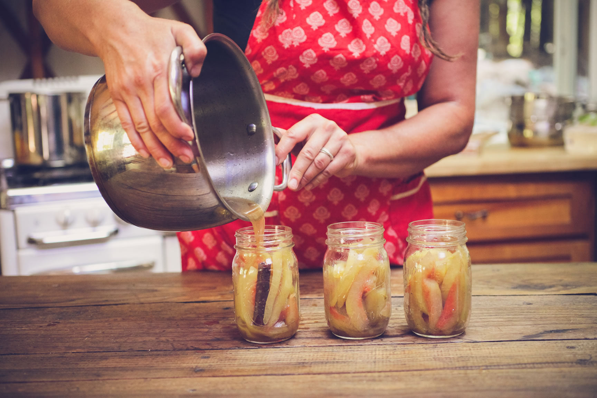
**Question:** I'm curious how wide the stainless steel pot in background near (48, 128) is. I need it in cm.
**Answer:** It measures about 22.8 centimeters.

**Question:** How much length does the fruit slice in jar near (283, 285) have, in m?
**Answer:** I'd say 0.084 meters.

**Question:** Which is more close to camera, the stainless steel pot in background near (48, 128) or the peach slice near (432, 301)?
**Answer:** The peach slice is nearer.

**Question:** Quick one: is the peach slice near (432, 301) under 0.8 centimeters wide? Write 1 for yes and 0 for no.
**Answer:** 0

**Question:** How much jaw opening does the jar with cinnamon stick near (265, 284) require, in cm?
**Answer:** I'd estimate 7.3 centimeters.

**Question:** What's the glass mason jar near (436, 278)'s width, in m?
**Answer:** About 0.074 meters across.

